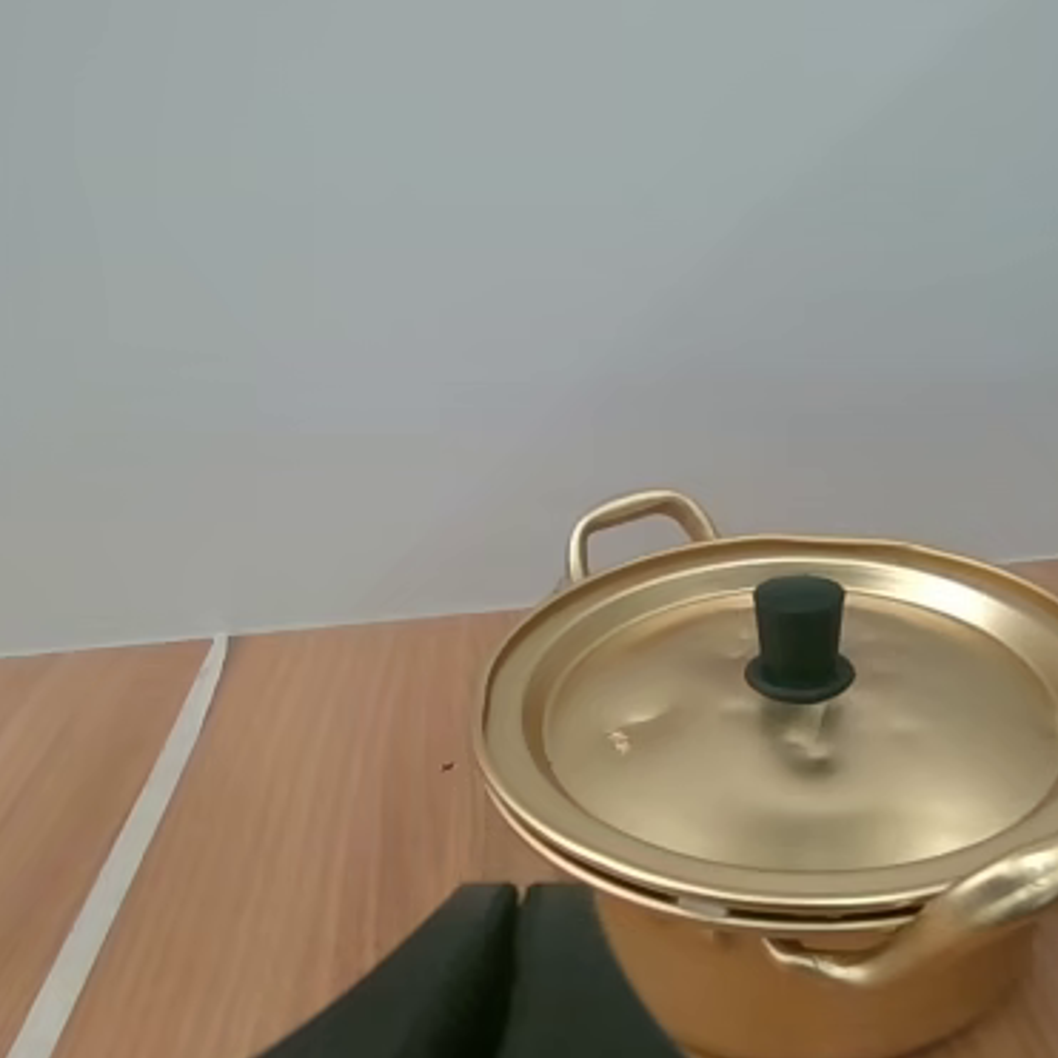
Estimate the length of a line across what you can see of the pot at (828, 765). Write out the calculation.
Physical size ≈ 18.8 cm
Edge pixels: (631, 497), (1006, 992)
Size in the image = √((1006 − 631)² + (992 − 497)²) = 621 px
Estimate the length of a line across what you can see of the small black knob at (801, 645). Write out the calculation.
Physical size ≈ 3.1 cm
Edge pixels: (801, 577), (801, 702)
Size in the image = 702 − 577 = 125 px
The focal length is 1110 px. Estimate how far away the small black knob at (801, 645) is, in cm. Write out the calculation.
Distance = focal length × physical size ÷ size in the image = 1110 × 3.1 ÷ 125 = 27.5 cm
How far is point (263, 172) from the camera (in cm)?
39.9
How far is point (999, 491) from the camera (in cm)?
48.7
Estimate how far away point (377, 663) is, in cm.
46.3
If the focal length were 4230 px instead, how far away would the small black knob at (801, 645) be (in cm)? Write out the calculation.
Distance = focal length × physical size ÷ size in the image = 4230 × 3.1 ÷ 125 = 104.9 cm
